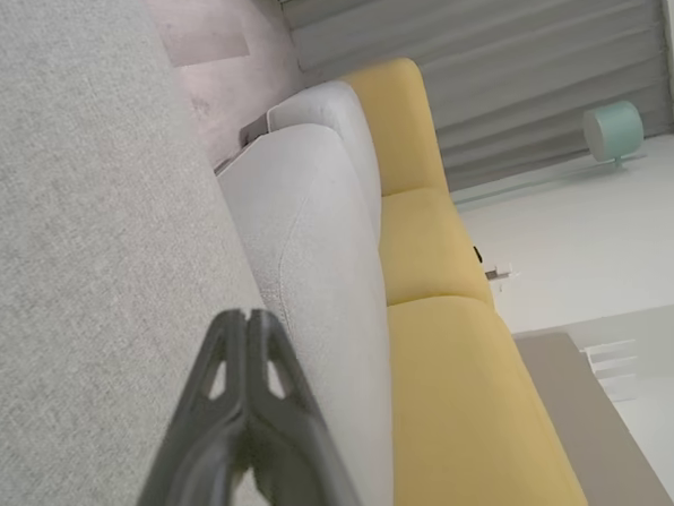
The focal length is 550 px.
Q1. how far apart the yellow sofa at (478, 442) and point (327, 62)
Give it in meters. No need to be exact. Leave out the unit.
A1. 2.86

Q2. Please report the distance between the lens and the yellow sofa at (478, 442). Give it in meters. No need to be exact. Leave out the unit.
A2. 1.14

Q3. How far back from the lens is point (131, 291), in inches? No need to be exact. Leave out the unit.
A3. 8

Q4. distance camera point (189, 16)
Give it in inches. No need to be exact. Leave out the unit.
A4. 63

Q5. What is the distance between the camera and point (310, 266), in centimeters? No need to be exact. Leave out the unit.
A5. 75

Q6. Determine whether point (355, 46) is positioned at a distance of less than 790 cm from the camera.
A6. Yes

